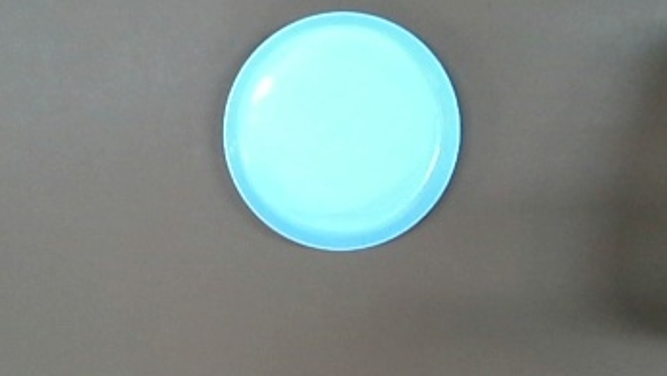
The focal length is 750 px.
**Would the light blue plate go between two walls 0.4 m apart?
[A] Yes [B] No**
[A] Yes

